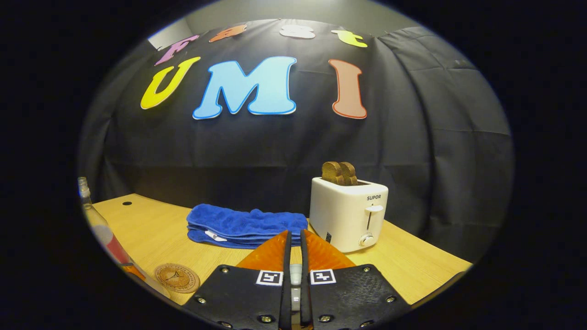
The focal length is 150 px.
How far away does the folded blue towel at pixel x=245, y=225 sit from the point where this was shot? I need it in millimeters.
323 mm
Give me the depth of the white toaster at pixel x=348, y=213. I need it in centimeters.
24 cm
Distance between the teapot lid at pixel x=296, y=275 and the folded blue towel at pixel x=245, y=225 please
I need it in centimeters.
30 cm
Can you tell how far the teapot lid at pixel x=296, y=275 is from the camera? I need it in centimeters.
6 cm
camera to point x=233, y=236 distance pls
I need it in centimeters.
27 cm
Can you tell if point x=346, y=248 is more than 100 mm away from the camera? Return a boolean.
true
